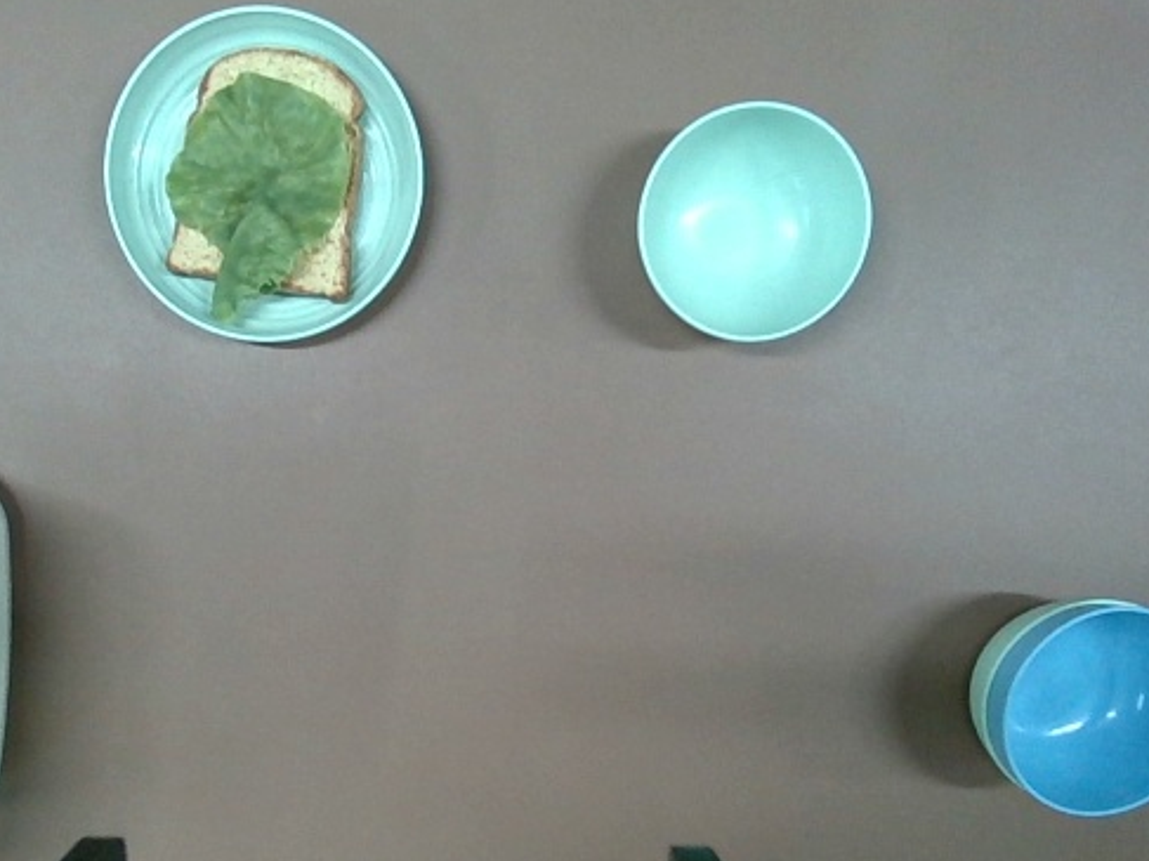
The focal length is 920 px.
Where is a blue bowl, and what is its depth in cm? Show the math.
Location: (1107, 708)
Edge pixels: (1085, 600), (1085, 817)
Apparent size = 817 - 600 = 217 px
True size ~ 13.7 cm
Distance from the camera = focal length * true size / apparent size = 920 * 13.7 / 217 = 58.1 cm
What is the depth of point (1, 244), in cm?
59.6
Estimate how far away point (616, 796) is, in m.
0.641
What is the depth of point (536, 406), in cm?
60.1
